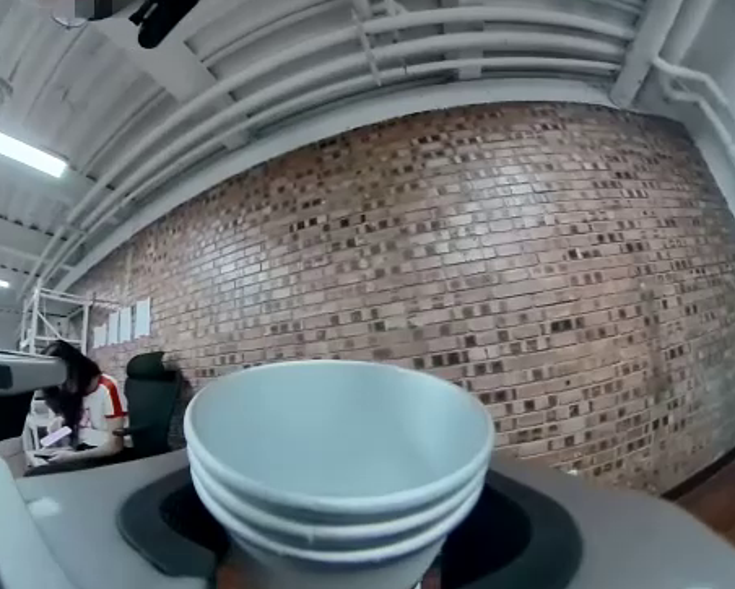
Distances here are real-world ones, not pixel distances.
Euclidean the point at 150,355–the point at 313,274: 1031 mm
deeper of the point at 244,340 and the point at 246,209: the point at 246,209
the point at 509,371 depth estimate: 799 mm
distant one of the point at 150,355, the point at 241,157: the point at 241,157
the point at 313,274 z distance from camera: 1060 mm
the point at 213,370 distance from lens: 1059 mm
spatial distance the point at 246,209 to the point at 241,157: 438 mm
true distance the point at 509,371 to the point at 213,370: 1323 mm
